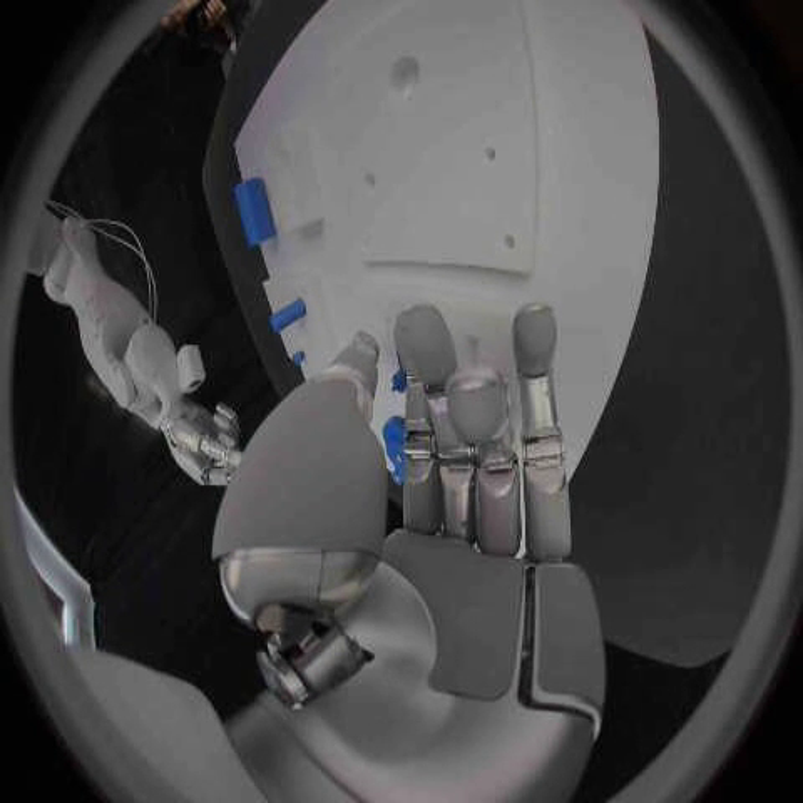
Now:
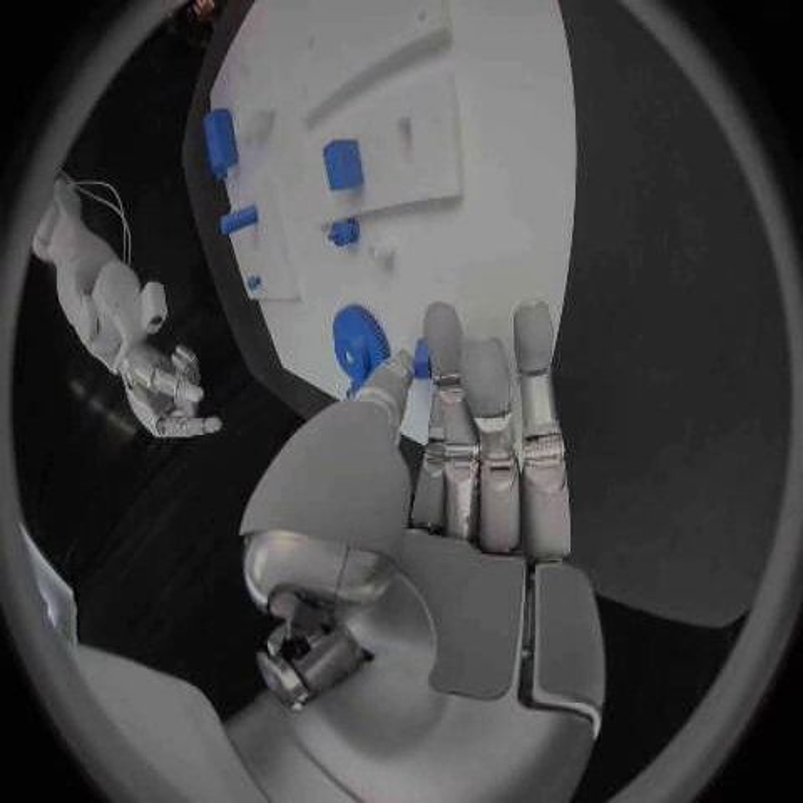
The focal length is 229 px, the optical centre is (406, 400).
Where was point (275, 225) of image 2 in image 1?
[324, 326]
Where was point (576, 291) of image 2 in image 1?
[581, 472]
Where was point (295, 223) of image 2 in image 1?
[346, 332]
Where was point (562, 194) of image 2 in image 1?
[587, 424]
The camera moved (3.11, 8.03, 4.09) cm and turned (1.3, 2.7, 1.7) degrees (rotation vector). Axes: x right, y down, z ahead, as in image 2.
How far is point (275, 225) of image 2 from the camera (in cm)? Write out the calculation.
In image 1: (324, 326)
Lens distortion: too large to triangulate
Depth ~ 16.9 cm
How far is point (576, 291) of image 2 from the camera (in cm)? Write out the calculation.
In image 1: (581, 472)
Lens distortion: too large to triangulate
Depth ~ 8.7 cm
